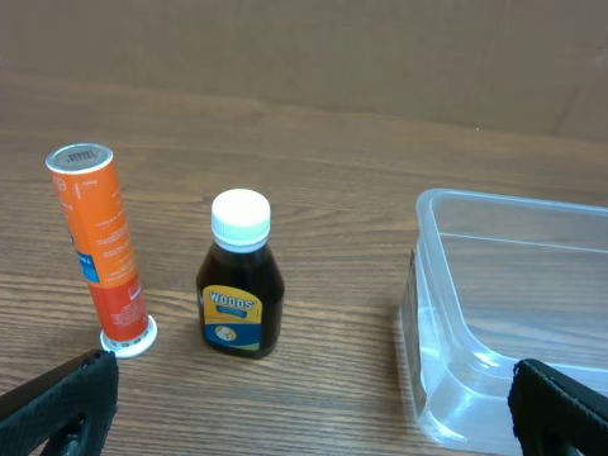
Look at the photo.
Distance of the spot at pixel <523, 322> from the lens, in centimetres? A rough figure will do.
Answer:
31 centimetres
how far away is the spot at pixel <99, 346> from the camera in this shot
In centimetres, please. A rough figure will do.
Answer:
26 centimetres
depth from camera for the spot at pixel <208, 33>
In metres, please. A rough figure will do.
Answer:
0.53 metres
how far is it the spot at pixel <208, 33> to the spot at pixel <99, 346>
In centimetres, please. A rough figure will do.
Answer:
43 centimetres
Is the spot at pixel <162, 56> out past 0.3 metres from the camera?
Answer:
yes
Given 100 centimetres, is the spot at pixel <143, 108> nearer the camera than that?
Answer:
yes
